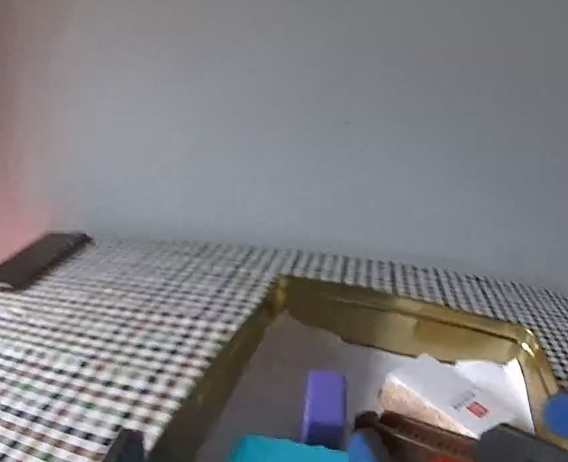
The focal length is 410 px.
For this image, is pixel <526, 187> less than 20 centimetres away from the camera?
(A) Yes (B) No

B

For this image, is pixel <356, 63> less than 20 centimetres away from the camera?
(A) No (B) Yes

A

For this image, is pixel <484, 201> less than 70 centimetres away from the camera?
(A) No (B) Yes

B

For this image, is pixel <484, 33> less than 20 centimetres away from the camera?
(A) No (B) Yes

A

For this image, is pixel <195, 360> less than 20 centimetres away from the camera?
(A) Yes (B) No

B

